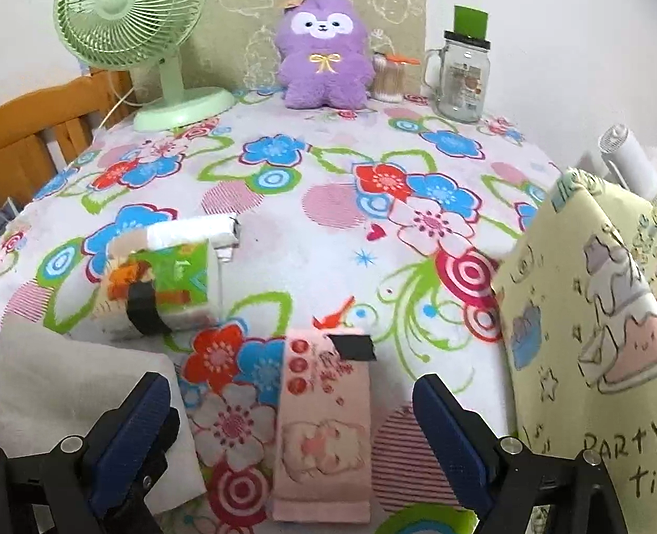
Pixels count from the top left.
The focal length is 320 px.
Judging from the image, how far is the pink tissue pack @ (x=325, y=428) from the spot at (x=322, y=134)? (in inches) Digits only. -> 12.7
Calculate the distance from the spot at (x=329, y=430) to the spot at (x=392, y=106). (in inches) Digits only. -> 18.5
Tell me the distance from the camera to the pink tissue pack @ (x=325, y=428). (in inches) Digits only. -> 4.9
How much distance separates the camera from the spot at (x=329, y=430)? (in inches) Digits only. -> 4.9
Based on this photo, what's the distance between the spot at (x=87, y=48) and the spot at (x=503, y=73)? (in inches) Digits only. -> 27.5
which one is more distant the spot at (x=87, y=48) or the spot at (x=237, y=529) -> spot at (x=87, y=48)
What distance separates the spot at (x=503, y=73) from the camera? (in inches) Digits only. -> 19.2
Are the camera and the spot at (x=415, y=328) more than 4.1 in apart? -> yes
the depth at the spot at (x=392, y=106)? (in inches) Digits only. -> 18.0
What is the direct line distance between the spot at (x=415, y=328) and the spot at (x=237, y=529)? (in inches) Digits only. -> 5.3
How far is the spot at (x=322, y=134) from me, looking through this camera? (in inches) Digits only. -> 14.1
